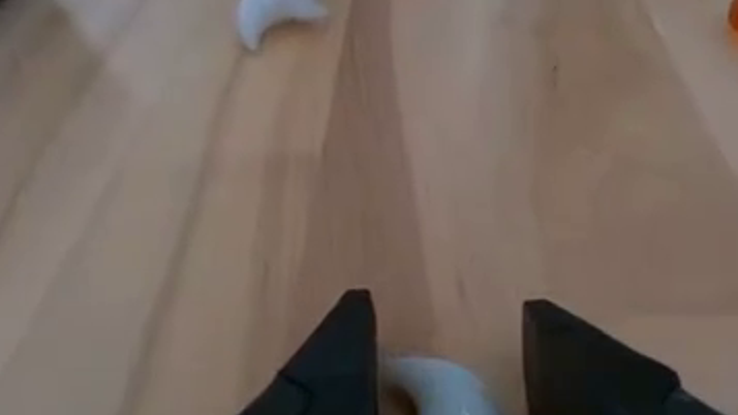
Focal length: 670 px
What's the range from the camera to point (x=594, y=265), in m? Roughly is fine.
Roughly 0.12 m.
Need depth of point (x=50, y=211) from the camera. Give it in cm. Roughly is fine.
Roughly 13 cm.
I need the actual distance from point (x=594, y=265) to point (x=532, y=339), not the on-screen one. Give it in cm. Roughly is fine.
Roughly 3 cm.
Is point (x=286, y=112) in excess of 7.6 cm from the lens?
Yep.
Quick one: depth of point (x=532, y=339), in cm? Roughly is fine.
Roughly 10 cm.
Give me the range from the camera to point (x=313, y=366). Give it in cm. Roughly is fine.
Roughly 8 cm.
